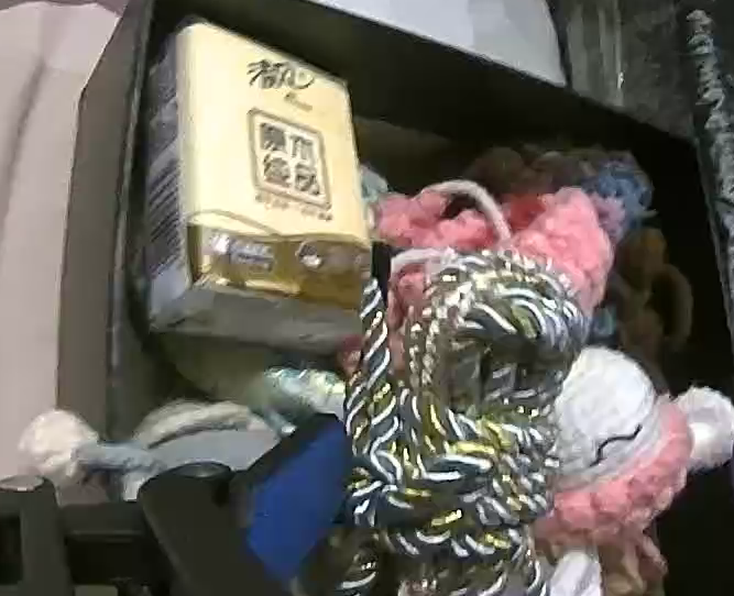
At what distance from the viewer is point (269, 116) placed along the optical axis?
194mm

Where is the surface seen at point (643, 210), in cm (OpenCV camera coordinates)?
(8.2, -2.6, 23.5)

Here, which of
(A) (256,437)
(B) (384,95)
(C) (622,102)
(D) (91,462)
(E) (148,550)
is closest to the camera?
(E) (148,550)

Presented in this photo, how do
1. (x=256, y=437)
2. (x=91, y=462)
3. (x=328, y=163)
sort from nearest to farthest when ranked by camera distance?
(x=91, y=462) → (x=256, y=437) → (x=328, y=163)

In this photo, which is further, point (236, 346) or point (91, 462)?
point (236, 346)

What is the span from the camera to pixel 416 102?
0.797 feet

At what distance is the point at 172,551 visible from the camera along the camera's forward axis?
0.09 meters

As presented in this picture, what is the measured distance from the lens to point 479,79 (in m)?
0.23

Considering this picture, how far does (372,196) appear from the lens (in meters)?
0.24

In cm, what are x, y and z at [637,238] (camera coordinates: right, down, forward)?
(8.1, -1.8, 23.8)

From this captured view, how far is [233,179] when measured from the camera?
18.0 centimetres

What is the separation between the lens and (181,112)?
18.2cm

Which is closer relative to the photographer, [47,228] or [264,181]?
[264,181]

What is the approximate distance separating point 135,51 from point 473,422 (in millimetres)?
112

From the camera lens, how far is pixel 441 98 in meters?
0.24

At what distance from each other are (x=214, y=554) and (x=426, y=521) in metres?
0.10

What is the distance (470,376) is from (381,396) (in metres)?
0.02

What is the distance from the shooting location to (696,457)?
227mm

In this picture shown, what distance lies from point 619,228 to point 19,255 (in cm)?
16.9

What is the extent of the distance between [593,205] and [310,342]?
0.09 meters

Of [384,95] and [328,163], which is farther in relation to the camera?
[384,95]

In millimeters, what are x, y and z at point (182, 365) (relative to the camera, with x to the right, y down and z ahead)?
(-45, 16, 193)

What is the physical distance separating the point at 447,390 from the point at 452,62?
3.76 inches
